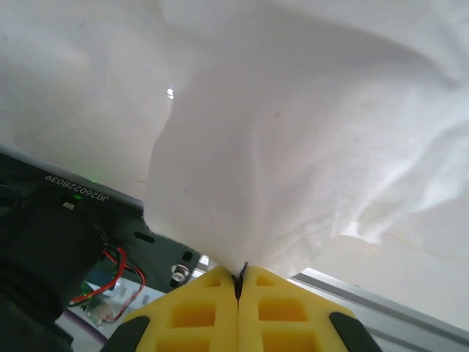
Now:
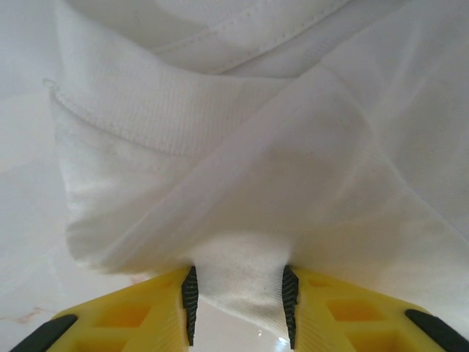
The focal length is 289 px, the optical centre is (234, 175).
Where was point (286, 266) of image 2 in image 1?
on the gripper
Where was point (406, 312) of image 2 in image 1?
on the gripper
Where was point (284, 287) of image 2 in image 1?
on the gripper
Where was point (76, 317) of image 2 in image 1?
on the gripper
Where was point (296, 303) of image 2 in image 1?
on the gripper
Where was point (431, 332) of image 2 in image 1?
on the gripper
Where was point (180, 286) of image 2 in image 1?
on the gripper
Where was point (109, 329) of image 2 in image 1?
on the gripper
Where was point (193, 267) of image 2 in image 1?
on the gripper
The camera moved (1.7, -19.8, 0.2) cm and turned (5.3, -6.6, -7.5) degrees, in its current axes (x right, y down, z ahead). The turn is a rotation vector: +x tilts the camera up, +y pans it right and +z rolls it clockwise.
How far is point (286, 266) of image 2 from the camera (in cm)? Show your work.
Match in image 1: it moves with the camera, so can't triangulate
Depth by eye ≈ 9.4 cm
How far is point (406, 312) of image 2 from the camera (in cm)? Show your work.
Match in image 1: it moves with the camera, so can't triangulate
Depth by eye ≈ 6.2 cm
